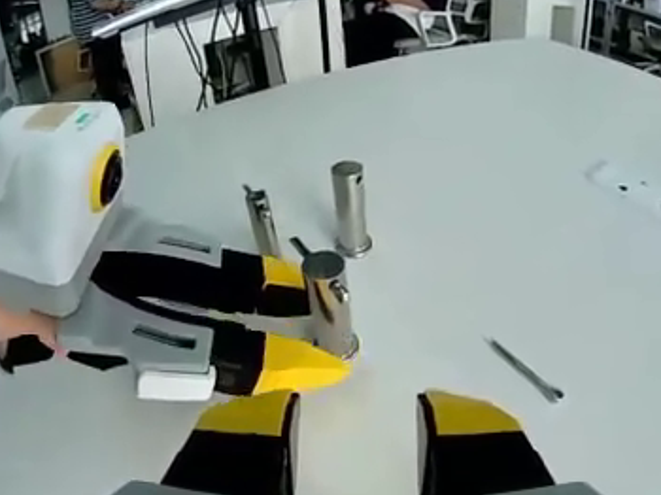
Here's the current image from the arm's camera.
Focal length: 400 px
- point (327, 91) vs point (271, 254) nearer: point (271, 254)
- point (85, 461) depth: 6.5 inches
- farther one between point (33, 238) and point (310, 403): point (310, 403)
- point (490, 104) depth value: 18.5 inches
- point-to-point distance point (490, 104)–point (101, 441): 20.9 inches
- point (101, 441) z-depth: 6.9 inches
- straight-line distance point (85, 461) to point (327, 91): 20.7 inches
